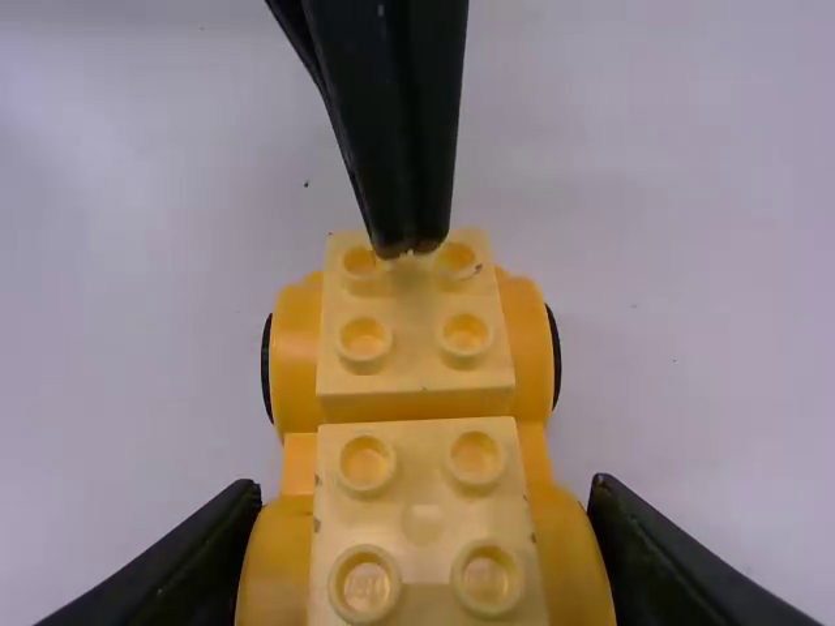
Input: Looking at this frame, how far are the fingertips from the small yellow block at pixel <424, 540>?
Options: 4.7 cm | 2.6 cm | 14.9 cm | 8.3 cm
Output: 2.6 cm
